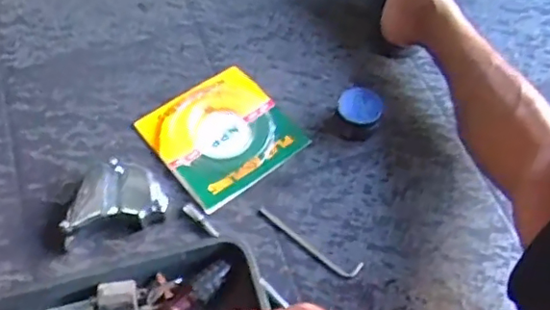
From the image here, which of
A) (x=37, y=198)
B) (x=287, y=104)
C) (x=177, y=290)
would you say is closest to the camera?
(x=177, y=290)

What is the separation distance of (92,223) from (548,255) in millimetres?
517

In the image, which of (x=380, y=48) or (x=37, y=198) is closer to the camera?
(x=37, y=198)

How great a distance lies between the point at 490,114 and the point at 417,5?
0.745 ft

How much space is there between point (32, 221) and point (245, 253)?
28.0 centimetres

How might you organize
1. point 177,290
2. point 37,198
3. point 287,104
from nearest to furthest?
point 177,290 → point 37,198 → point 287,104

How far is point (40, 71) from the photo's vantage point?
871mm

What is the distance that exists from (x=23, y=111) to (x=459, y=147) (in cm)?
62.0

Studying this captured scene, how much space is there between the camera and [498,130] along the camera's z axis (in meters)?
0.67

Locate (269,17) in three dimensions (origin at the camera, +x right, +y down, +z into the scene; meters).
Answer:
(-0.009, -0.222, 0.942)

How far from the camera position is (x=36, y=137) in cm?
80.6

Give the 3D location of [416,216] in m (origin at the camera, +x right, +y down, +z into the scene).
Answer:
(0.185, 0.080, 0.762)

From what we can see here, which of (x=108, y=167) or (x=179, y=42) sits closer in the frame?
(x=108, y=167)

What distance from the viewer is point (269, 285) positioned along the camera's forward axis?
70.4 centimetres

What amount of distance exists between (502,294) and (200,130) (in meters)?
0.45

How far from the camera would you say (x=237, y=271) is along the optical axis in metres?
0.69

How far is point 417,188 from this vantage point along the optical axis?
0.78 m

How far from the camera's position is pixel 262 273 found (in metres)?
0.72

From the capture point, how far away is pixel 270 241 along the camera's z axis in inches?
29.07

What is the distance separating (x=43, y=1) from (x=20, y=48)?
0.342 ft

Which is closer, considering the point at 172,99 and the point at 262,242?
the point at 262,242

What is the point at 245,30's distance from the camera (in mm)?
923

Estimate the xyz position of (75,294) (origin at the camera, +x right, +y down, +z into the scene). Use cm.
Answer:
(-23.1, 16.1, 67.4)
